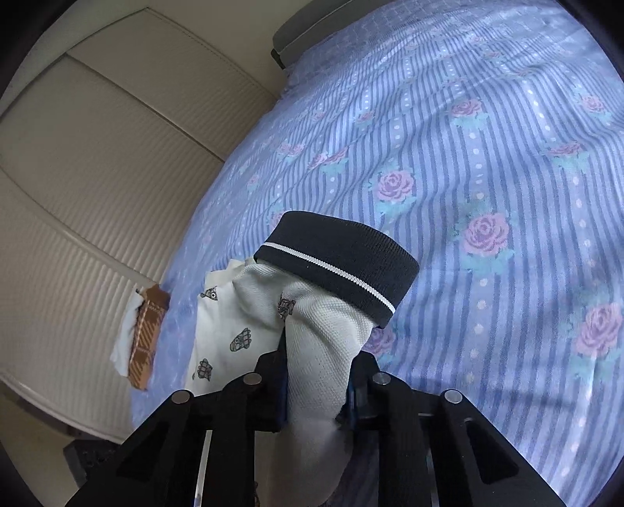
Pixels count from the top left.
Prompt: What's the range from the camera to the spot at (289, 260) in centimetres? No need to be exact. Return JSON.
Response: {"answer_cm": 10}

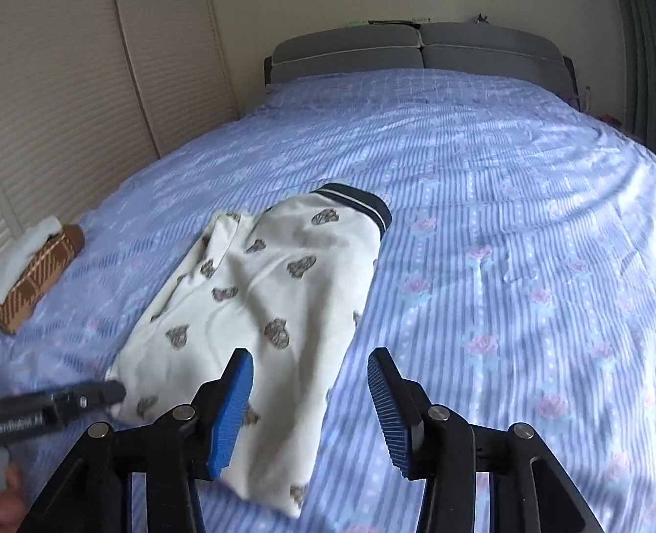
Prompt: What's the range from the camera to the spot at (565, 218) in centimetres? No need to be exact. Return JSON.
Response: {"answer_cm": 25}

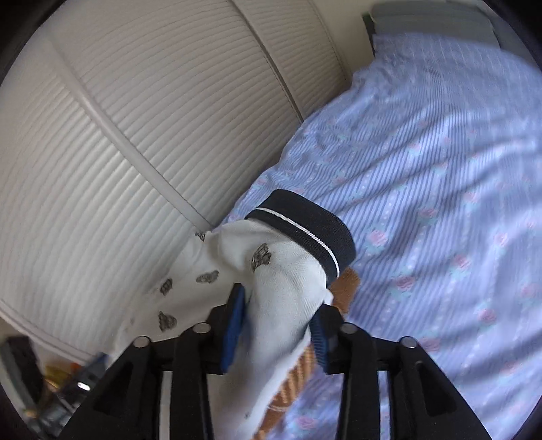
Prompt: What's the range from the camera to the spot at (296, 191) in centimetres? No need to be exact. Return JSON.
Response: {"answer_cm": 33}

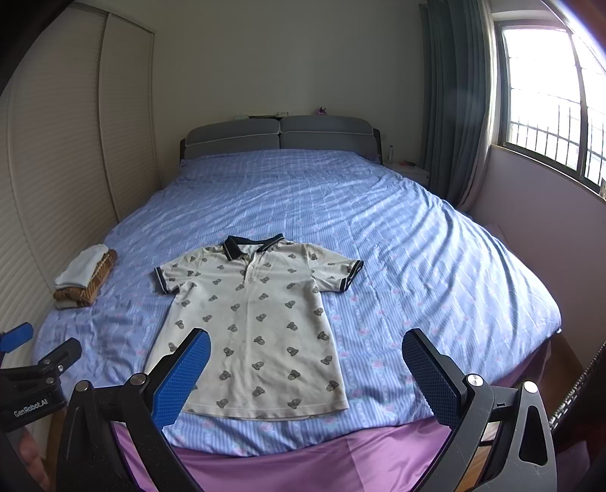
Prompt: What's the range from the camera to the spot at (182, 124) in centimetres? No need to be exact. Return JSON.
Response: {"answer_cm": 187}

